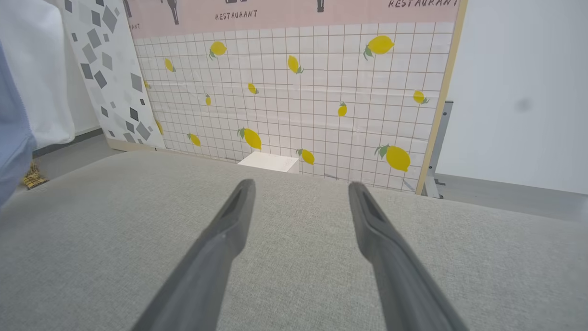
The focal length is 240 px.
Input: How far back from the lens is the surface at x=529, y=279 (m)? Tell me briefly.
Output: Estimated at 0.218 meters.
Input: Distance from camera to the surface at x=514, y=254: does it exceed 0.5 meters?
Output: No
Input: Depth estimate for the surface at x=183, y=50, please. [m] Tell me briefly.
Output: Roughly 0.959 meters from the viewpoint.
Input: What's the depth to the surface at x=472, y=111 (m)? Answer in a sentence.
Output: It's roughly 0.823 meters from the lens.
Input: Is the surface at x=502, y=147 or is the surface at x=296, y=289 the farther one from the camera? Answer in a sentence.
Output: The surface at x=502, y=147 sits farther back.
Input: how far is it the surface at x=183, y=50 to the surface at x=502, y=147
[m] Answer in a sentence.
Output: The distance is about 1.276 meters.
